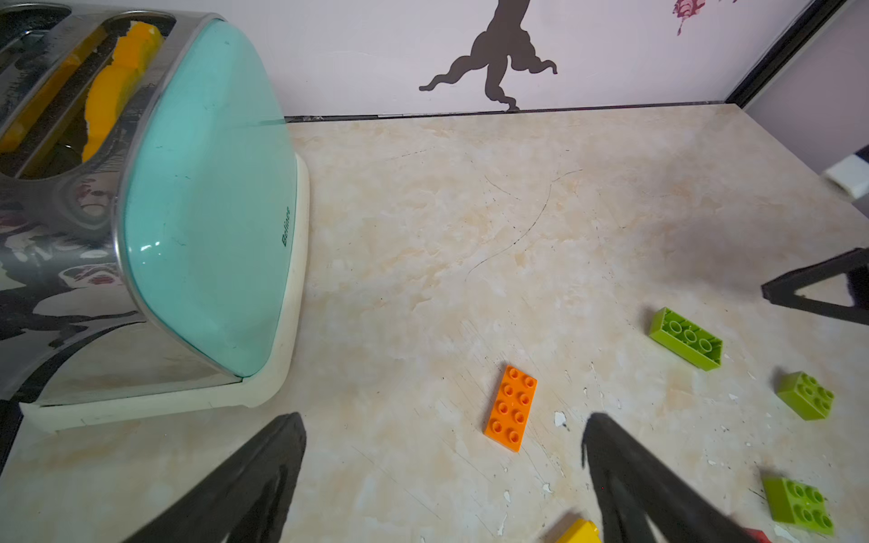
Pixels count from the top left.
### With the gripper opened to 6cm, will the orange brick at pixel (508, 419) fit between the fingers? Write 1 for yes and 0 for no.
1

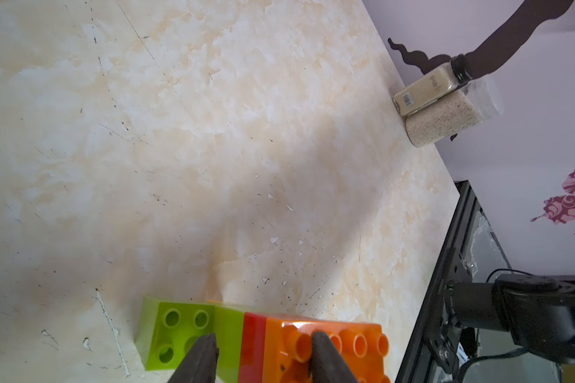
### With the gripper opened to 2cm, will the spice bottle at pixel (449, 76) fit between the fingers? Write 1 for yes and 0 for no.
0

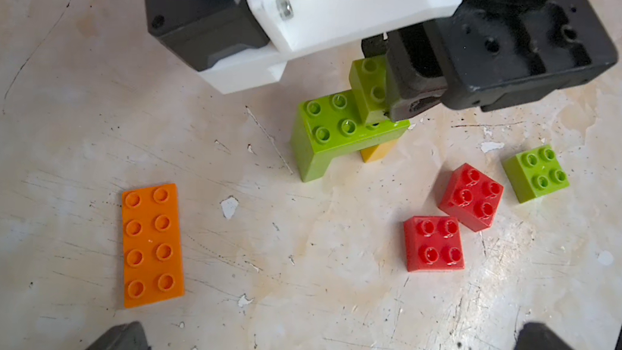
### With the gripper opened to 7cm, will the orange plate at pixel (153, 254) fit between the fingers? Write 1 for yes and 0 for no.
1

